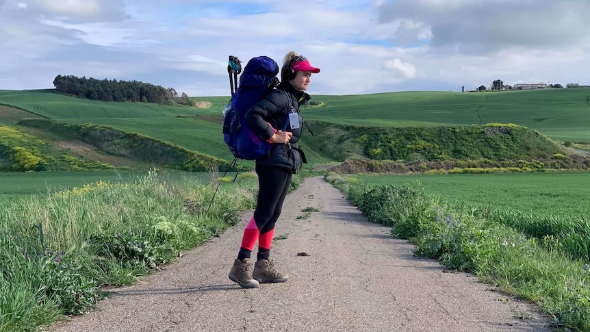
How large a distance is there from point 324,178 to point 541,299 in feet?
153

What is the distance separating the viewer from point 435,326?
12.2 ft

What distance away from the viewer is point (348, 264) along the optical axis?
6.04m

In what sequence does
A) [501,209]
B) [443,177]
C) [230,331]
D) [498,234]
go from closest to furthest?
1. [230,331]
2. [498,234]
3. [501,209]
4. [443,177]

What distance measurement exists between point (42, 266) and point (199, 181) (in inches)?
420

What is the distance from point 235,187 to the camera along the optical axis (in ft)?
61.0

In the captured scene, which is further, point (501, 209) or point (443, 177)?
point (443, 177)

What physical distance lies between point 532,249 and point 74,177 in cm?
4434

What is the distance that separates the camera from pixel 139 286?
199 inches

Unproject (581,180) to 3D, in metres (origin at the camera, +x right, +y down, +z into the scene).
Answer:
(23.24, 1.17, 41.00)

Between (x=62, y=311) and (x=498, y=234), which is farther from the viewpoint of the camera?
(x=498, y=234)

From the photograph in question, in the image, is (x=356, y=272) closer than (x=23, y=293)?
No

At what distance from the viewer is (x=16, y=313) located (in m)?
3.43

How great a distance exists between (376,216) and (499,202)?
10.5 metres

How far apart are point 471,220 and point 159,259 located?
4620 millimetres

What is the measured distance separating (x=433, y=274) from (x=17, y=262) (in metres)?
4.22

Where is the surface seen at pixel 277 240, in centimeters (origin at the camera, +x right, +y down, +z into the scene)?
(-28, 121, 816)

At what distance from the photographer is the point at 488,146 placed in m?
73.2

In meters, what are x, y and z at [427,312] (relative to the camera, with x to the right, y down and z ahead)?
(1.06, 1.17, 4.05)

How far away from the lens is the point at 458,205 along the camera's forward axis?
13133mm

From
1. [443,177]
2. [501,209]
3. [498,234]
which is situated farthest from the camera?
[443,177]

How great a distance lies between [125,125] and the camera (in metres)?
78.4

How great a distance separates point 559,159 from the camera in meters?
64.2
